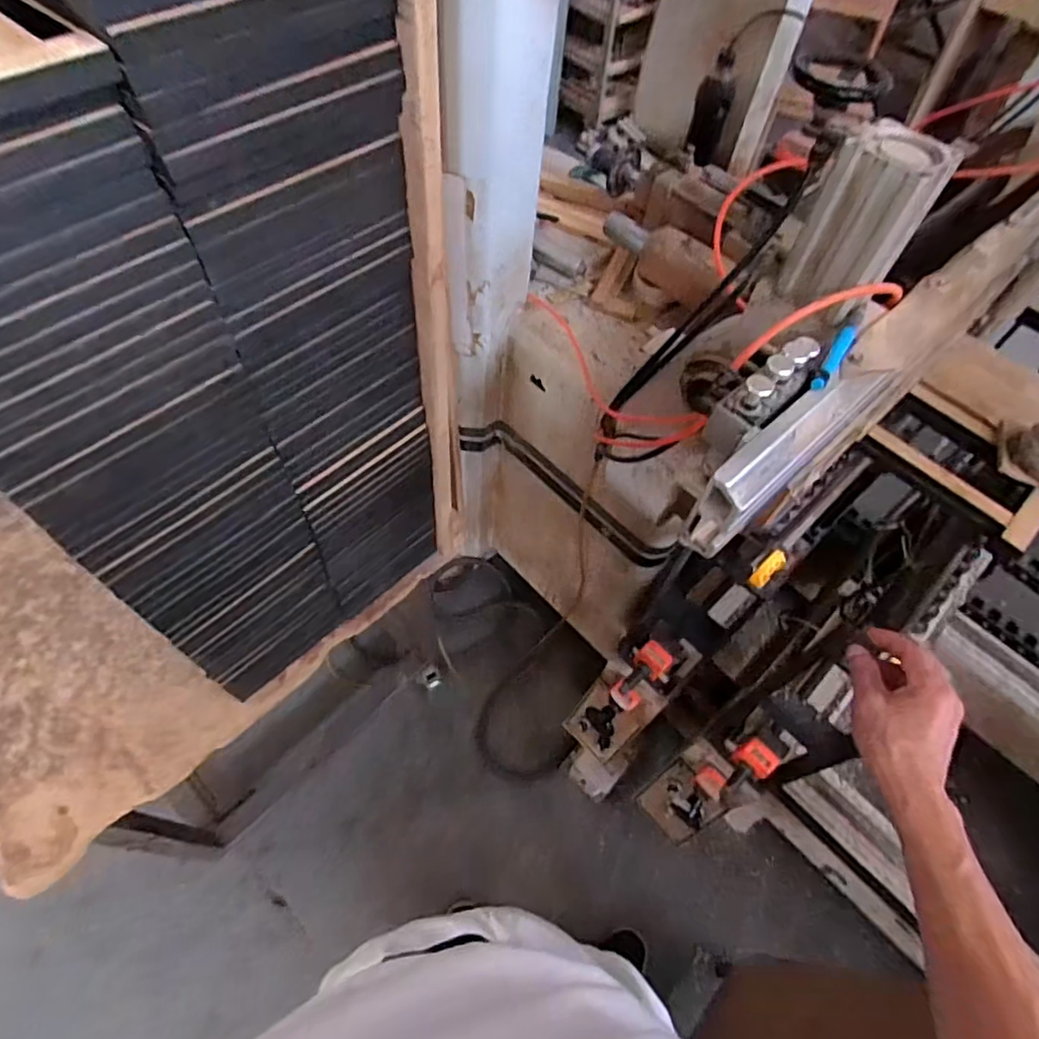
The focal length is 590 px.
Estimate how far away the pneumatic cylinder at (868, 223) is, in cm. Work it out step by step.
Edge pixels: (912, 130), (798, 306)
Physical size ≈ 17.0 cm
Size in the image = sqrt((912 - 798)^2 + (306 - 130)^2) = 210 px
Distance = focal length * physical size / size in the image = 590 * 17.0 / 210 = 47.8 cm
